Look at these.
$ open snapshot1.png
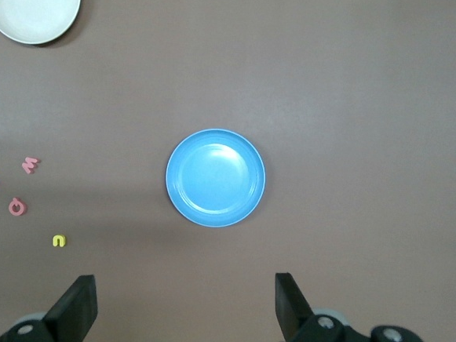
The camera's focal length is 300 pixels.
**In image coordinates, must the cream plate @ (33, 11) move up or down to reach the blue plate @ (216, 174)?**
Down

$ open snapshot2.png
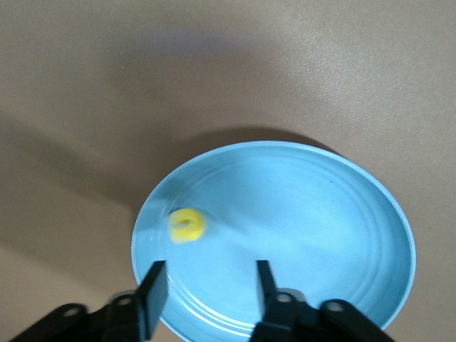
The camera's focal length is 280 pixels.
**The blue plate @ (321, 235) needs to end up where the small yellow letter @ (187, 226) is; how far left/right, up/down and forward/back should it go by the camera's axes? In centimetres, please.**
9.8 cm to the left; 0.6 cm up; 0.3 cm forward

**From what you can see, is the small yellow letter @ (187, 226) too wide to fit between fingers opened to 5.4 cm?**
No

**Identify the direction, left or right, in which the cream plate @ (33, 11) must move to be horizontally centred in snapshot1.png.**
Right

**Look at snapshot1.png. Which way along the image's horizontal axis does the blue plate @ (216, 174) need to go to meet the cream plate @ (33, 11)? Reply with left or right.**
Left

